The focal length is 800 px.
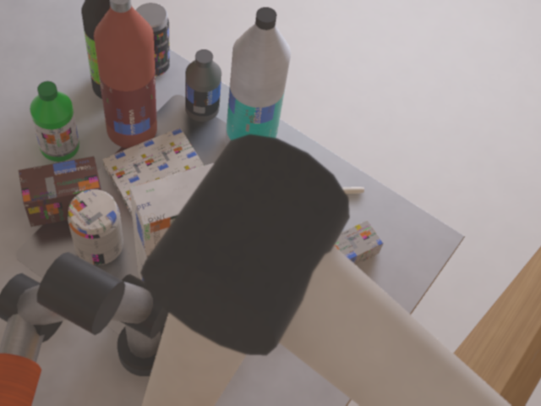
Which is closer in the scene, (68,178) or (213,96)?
(68,178)

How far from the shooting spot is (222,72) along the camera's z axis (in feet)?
7.39

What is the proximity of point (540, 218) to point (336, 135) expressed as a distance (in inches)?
22.33

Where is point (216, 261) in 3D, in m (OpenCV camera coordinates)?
(-0.022, 0.024, 0.330)

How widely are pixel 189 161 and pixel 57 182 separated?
0.23m

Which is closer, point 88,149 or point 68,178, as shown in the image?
point 68,178

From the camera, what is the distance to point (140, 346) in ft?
3.62

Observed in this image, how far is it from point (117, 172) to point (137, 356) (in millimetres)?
331

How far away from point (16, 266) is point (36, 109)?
0.808 feet

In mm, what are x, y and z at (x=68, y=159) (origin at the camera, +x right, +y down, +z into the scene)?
(-342, -74, 1344)

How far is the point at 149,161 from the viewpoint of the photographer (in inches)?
52.71

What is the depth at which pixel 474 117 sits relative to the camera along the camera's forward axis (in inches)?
88.70

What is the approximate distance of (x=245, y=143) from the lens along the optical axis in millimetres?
369

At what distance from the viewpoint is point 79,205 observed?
3.848 feet

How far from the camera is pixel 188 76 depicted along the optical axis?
4.370 ft

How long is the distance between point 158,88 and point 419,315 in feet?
2.88

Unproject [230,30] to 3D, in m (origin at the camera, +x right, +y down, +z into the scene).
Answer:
(-0.117, -0.504, 2.338)

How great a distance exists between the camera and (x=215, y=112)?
140.7 cm

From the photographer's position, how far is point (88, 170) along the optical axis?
1251 mm

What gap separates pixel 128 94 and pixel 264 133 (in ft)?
0.75
